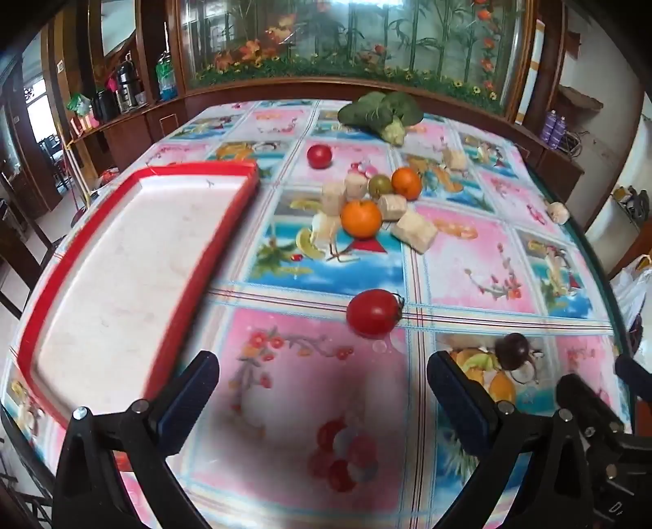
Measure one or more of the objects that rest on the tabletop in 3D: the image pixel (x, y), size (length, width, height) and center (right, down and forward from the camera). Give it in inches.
1. dark purple fruit: [512, 351], [0.9, 0.8, 0.9], [5.4, 2.4, 5.4] in
2. red tomato: [373, 313], [1.3, 1.0, 1.0], [1.1, 1.3, 6.0] in

